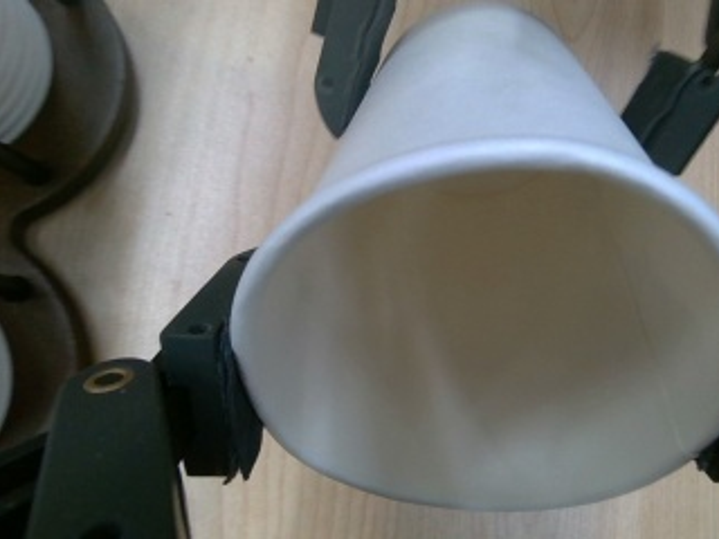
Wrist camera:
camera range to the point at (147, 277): 17.6 cm
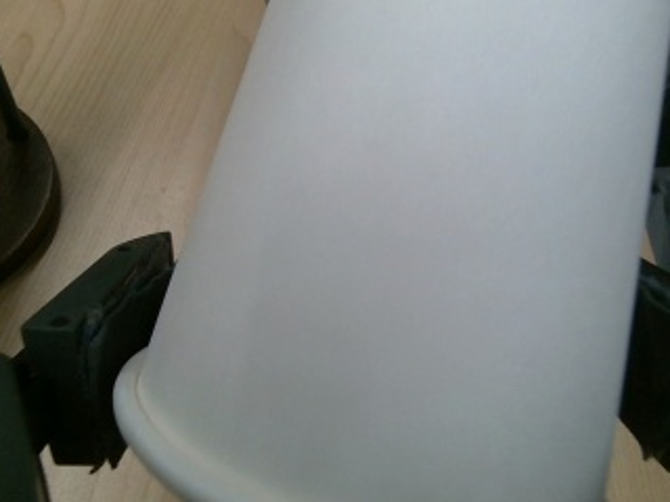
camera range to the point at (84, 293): 6.8 cm
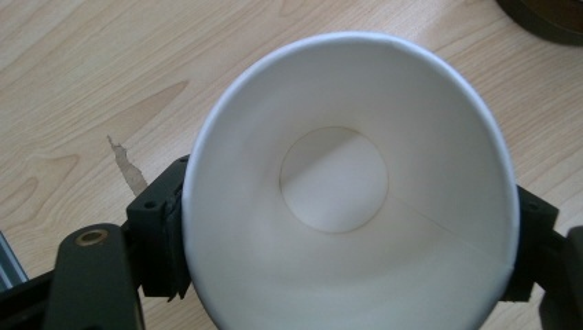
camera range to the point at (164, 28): 16.7 cm
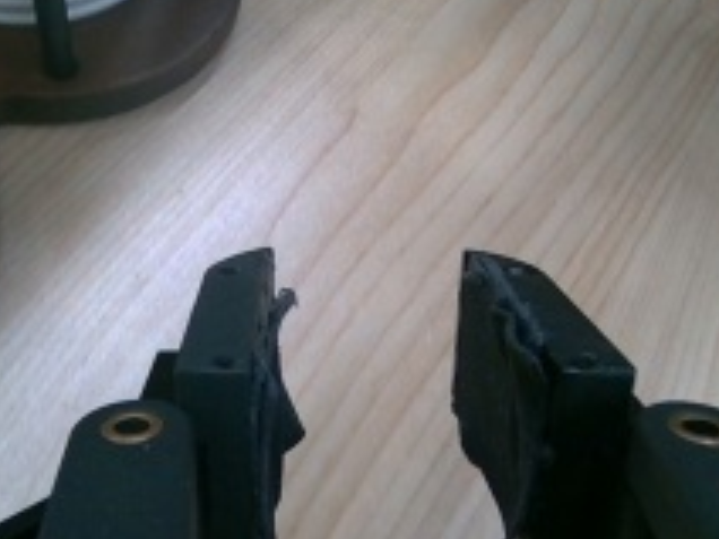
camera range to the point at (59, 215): 16.2 cm
